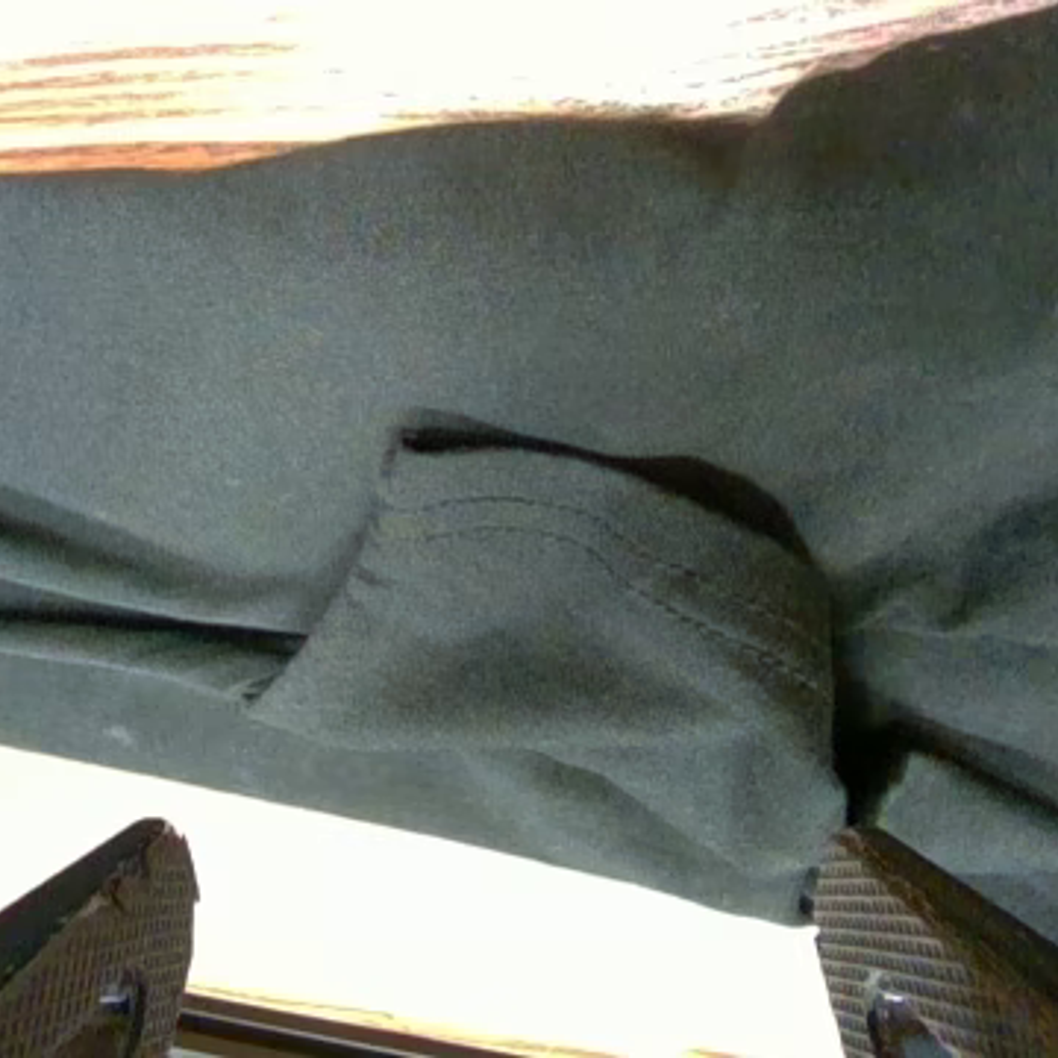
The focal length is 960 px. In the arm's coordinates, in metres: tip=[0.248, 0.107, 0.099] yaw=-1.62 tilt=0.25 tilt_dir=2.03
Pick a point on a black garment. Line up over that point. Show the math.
Black garment: at (938, 527)
Where the gripper would land: (610, 478)
Gap right in the image ≈ 0.055 m
Gap up in the image ≈ -0.002 m
Image right, in the arm's axes = (cos(yaw), sin(yaw)) = (cos(-1.62), sin(-1.62)) = (-0.049, -0.999)
Image up, in the arm's axes = (-sin(yaw), cos(yaw)) = (0.999, -0.049)
Move = gap right × image right + gap up × image up = 0.055 × (-0.049, -0.999) + (-0.002) × (0.999, -0.049) = (-0.005, -0.055) m
New position = tip + move = (0.248, 0.107) + (-0.005, -0.055) = (0.243, 0.052) m
Distance to move = √((-0.005)² + (-0.055)²) = 0.055 m
Lined up already (within 0.02 m)? 0.055 ≥ 0.02, so no
